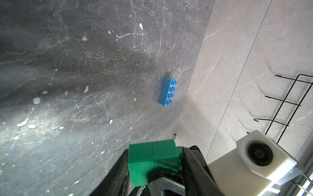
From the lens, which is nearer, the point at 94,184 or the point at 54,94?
the point at 54,94

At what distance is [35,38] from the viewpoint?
0.239 feet

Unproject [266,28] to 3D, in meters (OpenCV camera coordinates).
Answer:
(0.408, -0.228, 0.405)

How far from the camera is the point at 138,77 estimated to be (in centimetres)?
17.6

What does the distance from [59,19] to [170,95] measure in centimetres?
21.7

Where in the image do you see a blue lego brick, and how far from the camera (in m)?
(166, 91), 0.256 m

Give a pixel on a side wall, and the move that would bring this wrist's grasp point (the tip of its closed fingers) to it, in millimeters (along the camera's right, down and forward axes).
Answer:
[237, 68], offset (339, -150, 361)

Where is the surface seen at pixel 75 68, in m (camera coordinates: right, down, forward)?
(-0.073, -0.021, 0.098)

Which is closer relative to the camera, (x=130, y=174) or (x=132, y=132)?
(x=130, y=174)

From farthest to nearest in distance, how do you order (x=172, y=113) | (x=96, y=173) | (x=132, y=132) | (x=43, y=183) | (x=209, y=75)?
1. (x=209, y=75)
2. (x=172, y=113)
3. (x=132, y=132)
4. (x=96, y=173)
5. (x=43, y=183)

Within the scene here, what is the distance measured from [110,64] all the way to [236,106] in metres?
0.528

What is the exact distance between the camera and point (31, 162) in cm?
9.3

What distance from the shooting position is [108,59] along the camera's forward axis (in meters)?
0.122

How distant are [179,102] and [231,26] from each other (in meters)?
0.367

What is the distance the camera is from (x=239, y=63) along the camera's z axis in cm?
45.2

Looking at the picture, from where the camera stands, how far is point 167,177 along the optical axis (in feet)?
0.250

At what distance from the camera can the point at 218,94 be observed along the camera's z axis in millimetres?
499

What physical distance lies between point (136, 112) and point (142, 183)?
131mm

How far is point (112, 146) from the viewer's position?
0.578 ft

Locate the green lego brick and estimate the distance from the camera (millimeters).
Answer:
[152, 159], 74 millimeters
